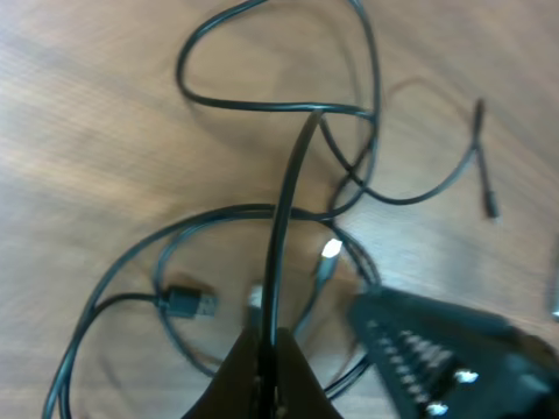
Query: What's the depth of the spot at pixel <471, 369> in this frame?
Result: 6.6 inches or so.
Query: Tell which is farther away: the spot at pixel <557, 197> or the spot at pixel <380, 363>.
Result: The spot at pixel <557, 197> is more distant.
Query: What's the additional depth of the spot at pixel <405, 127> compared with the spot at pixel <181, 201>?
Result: The spot at pixel <405, 127> is 2.7 inches farther back.
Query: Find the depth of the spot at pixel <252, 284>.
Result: Looks like 8.4 inches.
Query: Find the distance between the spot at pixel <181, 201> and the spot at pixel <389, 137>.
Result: I get 5.6 inches.
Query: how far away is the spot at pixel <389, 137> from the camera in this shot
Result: Around 9.7 inches.
